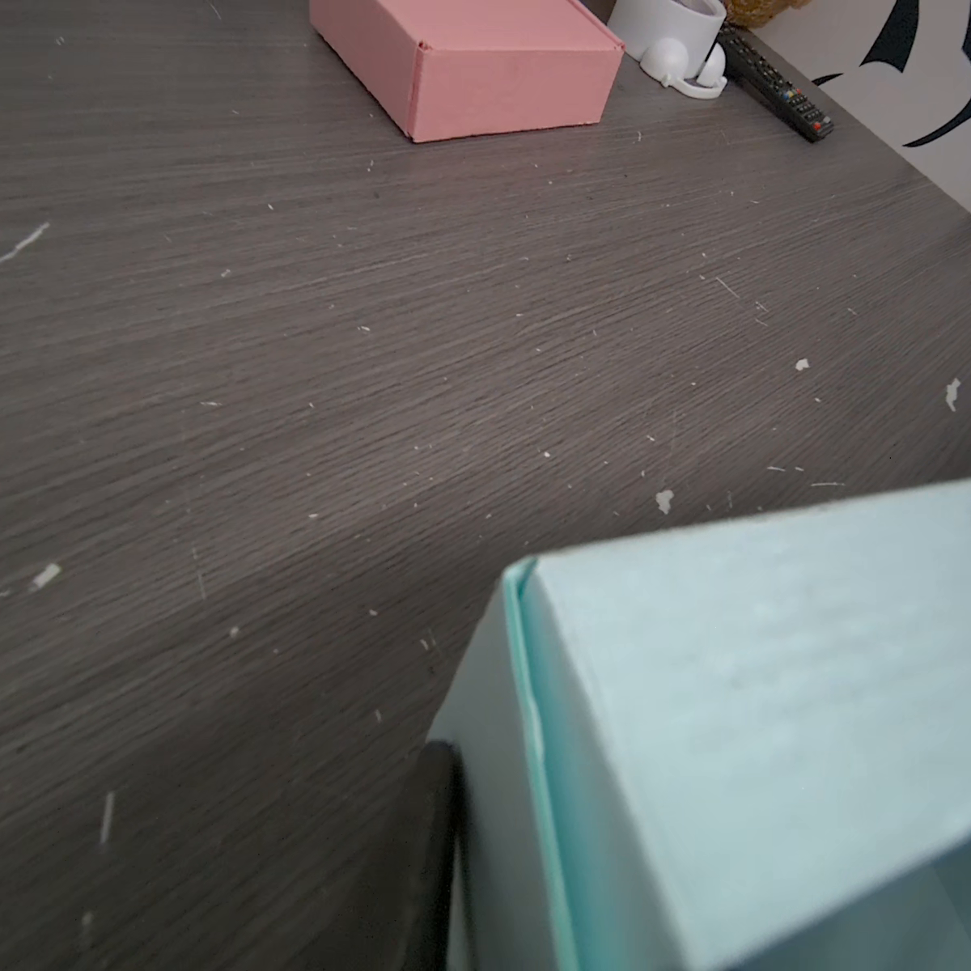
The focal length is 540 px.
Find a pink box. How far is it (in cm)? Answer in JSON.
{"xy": [464, 65], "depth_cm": 26.9}
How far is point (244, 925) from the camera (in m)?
0.114
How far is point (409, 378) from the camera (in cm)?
20.3
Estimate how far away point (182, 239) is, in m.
0.204
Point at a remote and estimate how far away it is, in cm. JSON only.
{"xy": [749, 65], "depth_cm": 48.2}
